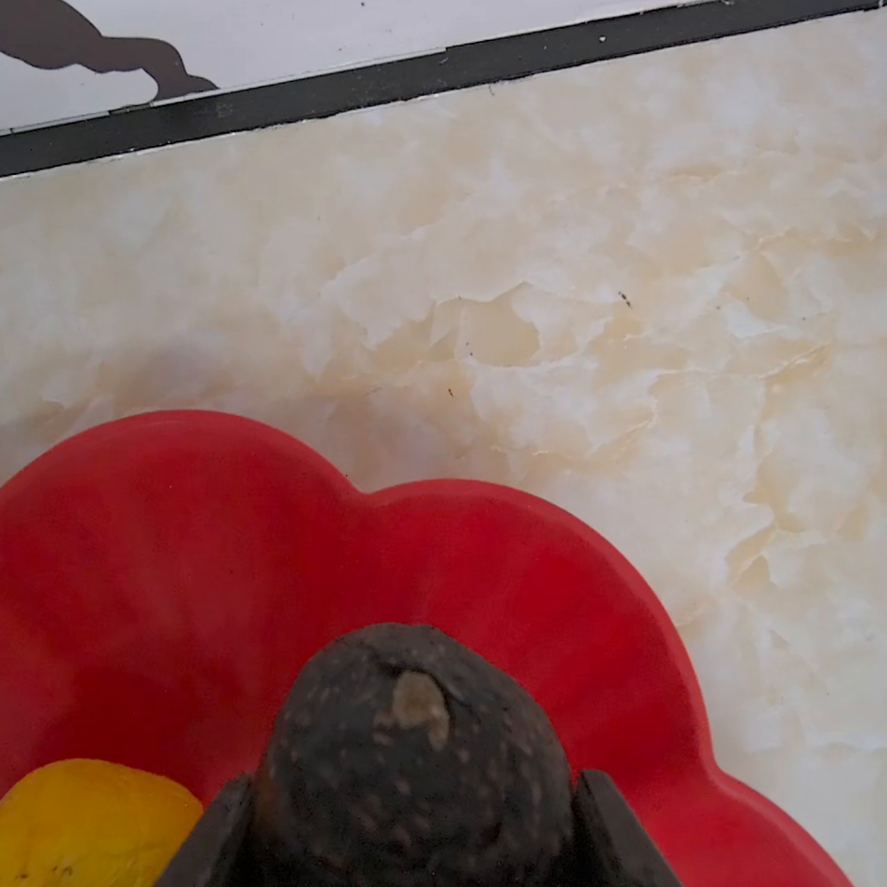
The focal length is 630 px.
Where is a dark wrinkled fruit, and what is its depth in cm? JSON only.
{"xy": [411, 880], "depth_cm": 6.7}
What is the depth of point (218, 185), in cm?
22.3
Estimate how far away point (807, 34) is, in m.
0.27
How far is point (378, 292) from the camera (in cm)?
21.2
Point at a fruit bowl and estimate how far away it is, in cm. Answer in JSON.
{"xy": [114, 624], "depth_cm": 14.6}
